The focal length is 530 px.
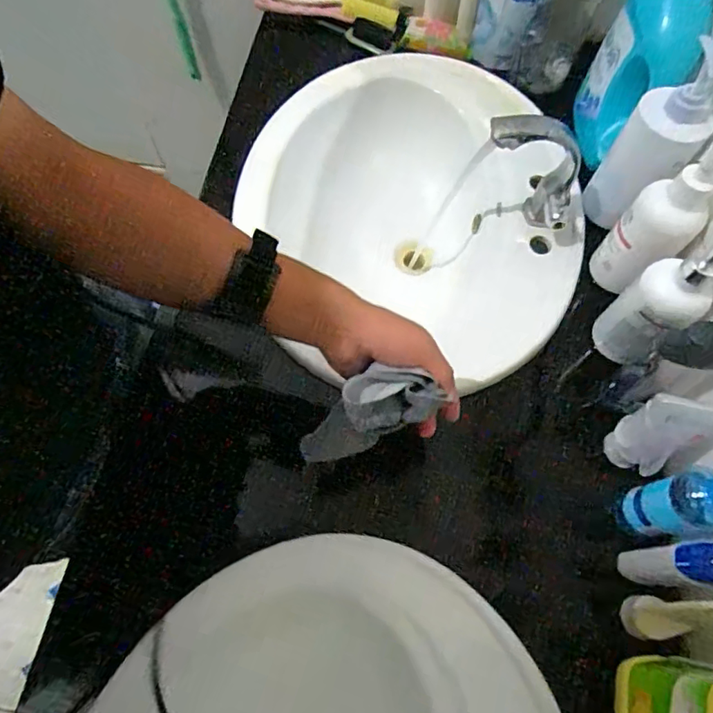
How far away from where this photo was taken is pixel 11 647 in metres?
1.153

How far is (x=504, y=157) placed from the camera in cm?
69.6

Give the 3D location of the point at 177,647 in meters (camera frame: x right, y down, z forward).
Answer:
(-0.158, 0.257, 0.480)

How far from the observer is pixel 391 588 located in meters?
0.507

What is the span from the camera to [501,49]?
0.766 meters

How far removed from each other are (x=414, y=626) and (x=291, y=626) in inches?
4.45

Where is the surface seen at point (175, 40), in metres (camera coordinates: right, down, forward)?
(-0.343, -0.599, 0.975)

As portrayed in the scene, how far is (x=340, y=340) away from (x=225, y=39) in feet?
2.559

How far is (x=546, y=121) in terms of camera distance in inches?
21.77

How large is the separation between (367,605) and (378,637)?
0.091 ft

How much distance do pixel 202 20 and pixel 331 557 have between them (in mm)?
925

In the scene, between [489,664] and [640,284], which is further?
[640,284]

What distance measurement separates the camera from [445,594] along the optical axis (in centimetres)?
50.1

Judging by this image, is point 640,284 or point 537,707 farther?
point 640,284

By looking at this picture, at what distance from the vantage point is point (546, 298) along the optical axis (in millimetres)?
633

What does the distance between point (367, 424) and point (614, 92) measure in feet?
1.815

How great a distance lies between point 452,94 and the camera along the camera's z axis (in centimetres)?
75.2

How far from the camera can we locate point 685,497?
0.455 m

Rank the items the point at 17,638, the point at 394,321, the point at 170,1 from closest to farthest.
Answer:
1. the point at 394,321
2. the point at 170,1
3. the point at 17,638

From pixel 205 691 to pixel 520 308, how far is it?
1.683ft

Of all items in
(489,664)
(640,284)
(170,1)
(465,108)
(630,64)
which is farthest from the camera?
(170,1)

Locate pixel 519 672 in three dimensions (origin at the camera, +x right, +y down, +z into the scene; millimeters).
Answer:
(143, 276, 471)

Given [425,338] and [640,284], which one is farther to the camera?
[640,284]
